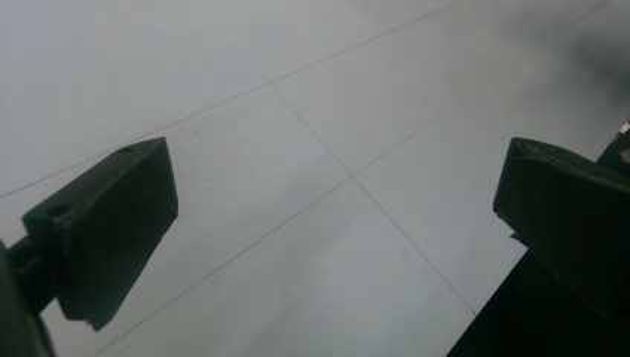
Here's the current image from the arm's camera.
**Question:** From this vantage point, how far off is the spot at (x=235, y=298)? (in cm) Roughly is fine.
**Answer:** The spot at (x=235, y=298) sits about 16 cm away.

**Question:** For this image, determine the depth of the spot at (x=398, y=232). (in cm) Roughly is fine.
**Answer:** Roughly 20 cm.

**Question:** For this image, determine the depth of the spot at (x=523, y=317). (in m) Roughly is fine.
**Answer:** Roughly 0.19 m.

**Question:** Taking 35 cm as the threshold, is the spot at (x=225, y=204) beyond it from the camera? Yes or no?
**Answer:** No.

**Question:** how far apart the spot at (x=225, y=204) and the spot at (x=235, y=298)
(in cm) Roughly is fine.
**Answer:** 5 cm

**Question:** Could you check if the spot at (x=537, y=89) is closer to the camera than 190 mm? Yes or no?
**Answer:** No.

